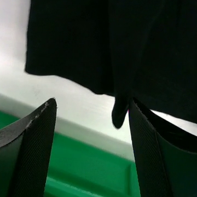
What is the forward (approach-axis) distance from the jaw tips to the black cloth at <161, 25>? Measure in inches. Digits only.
2.2
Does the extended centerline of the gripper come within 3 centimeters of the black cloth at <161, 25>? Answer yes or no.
No
